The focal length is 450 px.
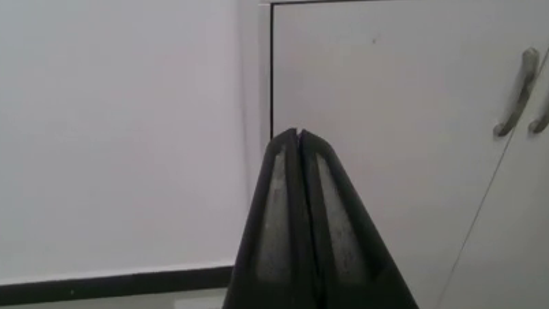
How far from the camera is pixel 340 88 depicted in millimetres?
446

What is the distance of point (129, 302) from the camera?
3.375 ft

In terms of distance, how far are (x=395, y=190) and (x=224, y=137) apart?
37.3cm

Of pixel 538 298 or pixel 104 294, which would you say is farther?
pixel 104 294

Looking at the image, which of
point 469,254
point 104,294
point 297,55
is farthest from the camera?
point 104,294

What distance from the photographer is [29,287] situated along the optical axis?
973mm

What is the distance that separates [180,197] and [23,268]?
1.323ft

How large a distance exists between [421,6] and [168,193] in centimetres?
62.7

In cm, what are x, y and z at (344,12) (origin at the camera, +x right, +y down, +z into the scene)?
(6.2, -12.6, 40.0)

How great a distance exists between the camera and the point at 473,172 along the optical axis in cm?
54.4

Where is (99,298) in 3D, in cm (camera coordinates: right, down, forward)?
(-42.1, 34.4, 103.0)

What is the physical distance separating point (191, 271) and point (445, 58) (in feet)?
2.562

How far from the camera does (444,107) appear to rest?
0.482 meters

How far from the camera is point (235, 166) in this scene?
0.855m

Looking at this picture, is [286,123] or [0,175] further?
[0,175]

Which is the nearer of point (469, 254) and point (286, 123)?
point (286, 123)

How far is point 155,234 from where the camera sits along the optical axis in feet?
3.116

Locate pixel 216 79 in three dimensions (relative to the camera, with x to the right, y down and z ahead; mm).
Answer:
(-100, -126, 750)

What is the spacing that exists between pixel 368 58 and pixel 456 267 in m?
0.389

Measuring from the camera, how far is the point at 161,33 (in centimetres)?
69.5

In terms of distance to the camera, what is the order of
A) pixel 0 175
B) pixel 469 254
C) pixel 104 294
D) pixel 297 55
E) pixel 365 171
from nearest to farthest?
pixel 297 55 → pixel 365 171 → pixel 469 254 → pixel 0 175 → pixel 104 294

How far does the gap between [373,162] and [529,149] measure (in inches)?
7.53

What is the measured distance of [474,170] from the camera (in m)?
0.541
